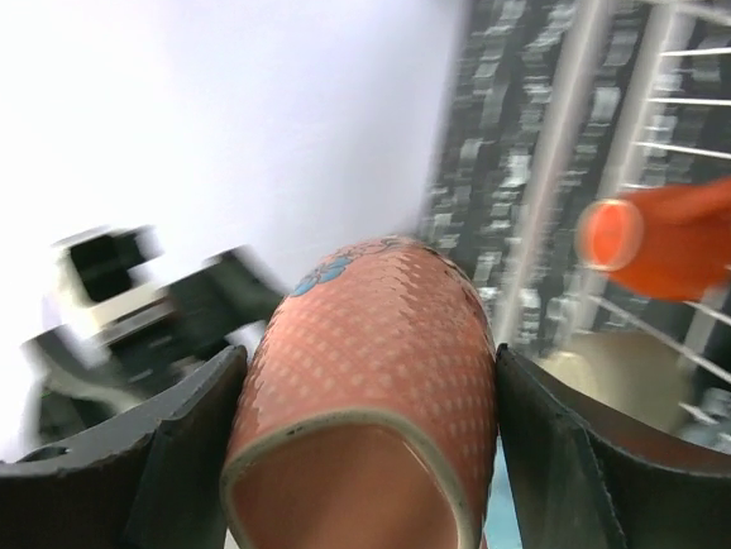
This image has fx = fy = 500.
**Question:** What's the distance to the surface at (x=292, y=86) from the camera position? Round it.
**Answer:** 0.70 meters

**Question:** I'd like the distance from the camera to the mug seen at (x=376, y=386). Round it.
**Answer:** 0.10 meters

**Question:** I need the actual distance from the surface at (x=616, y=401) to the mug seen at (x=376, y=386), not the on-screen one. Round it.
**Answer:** 0.21 meters

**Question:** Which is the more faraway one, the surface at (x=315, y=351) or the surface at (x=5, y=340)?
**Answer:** The surface at (x=5, y=340)

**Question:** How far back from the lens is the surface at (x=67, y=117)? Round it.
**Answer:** 0.66 meters

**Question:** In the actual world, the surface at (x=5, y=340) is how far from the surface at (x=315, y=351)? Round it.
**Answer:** 0.83 meters

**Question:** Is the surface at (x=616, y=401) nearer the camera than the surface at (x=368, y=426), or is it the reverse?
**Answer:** The surface at (x=368, y=426)

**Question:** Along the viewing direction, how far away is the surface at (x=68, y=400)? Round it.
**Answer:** 0.27 meters

